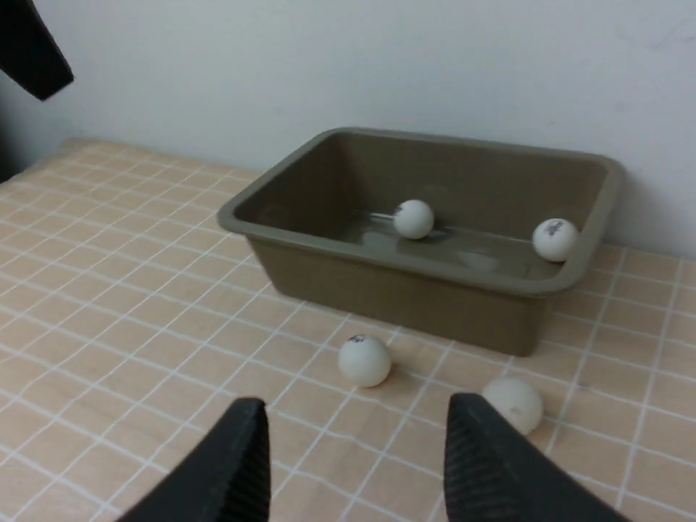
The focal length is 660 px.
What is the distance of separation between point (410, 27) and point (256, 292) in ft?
0.956

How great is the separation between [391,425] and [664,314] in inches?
9.73

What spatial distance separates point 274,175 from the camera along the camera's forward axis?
0.625m

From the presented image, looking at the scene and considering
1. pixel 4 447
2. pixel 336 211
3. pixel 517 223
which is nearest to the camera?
pixel 4 447

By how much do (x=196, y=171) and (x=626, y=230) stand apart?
0.529m

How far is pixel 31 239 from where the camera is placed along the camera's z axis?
29.78 inches

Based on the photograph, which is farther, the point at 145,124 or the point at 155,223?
the point at 145,124

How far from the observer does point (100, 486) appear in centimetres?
44.9

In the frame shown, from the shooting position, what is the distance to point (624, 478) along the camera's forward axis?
1.355 ft

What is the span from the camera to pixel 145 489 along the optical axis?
0.444 meters

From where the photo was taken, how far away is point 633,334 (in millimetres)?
522

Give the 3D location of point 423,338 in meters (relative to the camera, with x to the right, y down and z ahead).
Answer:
(0.062, 0.064, 0.542)

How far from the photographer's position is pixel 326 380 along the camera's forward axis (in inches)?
20.21

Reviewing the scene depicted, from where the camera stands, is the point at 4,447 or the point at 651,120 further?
the point at 651,120

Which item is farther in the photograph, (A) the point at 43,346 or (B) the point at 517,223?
(B) the point at 517,223

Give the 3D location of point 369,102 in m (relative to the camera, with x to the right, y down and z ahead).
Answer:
(0.023, -0.169, 0.703)

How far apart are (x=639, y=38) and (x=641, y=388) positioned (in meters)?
0.274

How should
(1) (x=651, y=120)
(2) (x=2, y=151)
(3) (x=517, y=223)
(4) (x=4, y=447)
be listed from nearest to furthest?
(4) (x=4, y=447), (1) (x=651, y=120), (3) (x=517, y=223), (2) (x=2, y=151)

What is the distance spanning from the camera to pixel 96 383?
0.536 metres

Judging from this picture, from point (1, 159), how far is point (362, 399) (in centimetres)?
101.1

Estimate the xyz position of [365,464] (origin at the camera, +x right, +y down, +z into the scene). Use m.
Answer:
(0.012, 0.138, 0.443)

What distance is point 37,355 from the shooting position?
0.576 metres

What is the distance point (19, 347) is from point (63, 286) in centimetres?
9.4
